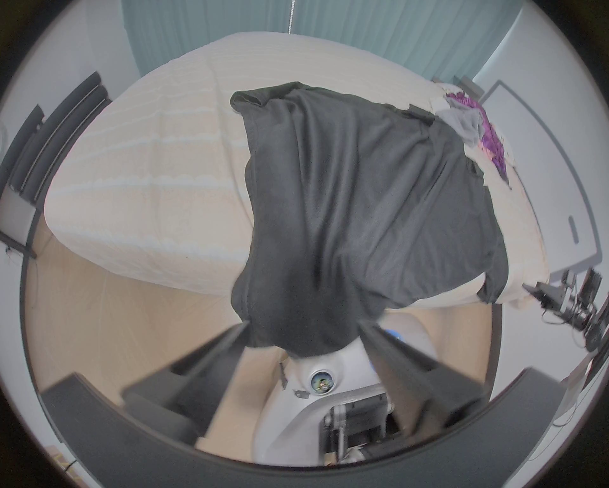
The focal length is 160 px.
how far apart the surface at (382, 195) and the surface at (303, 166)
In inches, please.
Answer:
~3.9 inches
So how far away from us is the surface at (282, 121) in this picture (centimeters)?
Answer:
19.5 centimeters or so.
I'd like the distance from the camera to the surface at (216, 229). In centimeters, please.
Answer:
The depth is 15.0 centimeters.
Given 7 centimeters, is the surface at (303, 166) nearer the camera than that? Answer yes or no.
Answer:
no
